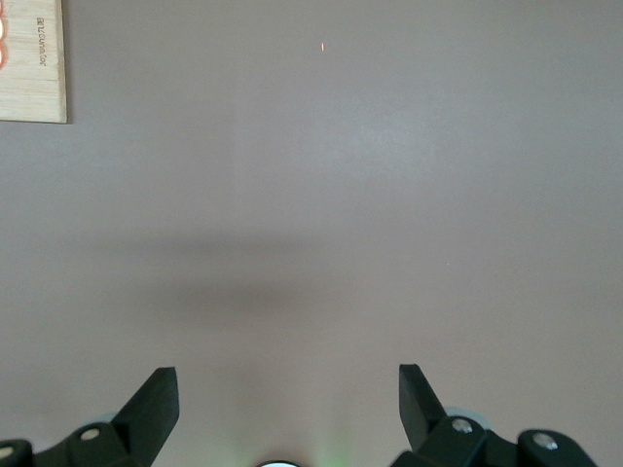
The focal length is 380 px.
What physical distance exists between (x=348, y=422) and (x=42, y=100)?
761 millimetres

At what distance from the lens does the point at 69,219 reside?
0.64 meters

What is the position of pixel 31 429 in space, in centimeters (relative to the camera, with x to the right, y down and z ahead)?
(-53.0, 36.6, 70.2)

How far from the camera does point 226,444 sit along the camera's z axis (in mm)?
700

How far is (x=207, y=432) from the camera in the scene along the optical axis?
0.70 meters

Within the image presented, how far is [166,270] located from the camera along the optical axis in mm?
654

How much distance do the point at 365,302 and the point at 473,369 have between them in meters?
0.23

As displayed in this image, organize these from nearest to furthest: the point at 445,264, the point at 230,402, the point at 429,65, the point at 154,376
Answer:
the point at 154,376 < the point at 429,65 < the point at 445,264 < the point at 230,402

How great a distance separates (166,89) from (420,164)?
0.43 metres

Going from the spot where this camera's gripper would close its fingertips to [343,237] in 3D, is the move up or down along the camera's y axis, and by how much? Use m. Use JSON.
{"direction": "up", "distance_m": 0.055}

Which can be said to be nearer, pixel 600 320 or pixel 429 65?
pixel 429 65

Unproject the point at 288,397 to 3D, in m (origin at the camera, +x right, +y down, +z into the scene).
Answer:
(-0.046, 0.296, 0.685)

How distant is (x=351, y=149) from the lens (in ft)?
2.03

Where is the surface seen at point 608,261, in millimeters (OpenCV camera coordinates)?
(504, 45, 638)

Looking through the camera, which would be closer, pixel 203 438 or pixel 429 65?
pixel 429 65

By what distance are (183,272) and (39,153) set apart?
12.30 inches

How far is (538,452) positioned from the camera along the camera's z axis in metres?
0.09

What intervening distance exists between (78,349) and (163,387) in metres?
0.67

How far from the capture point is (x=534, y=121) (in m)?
0.61

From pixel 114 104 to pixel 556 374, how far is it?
2.935 ft

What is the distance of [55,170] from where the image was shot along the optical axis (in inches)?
24.87

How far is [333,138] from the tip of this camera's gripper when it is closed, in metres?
0.51

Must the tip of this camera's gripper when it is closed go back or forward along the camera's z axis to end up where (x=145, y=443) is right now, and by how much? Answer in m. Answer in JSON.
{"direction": "back", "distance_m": 0.041}

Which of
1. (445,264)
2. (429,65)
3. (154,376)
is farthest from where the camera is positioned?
(445,264)

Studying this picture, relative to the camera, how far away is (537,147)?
613mm

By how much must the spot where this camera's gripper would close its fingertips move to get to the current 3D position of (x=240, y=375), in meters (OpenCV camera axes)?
(-0.121, 0.194, 0.516)

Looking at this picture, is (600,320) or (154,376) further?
(600,320)
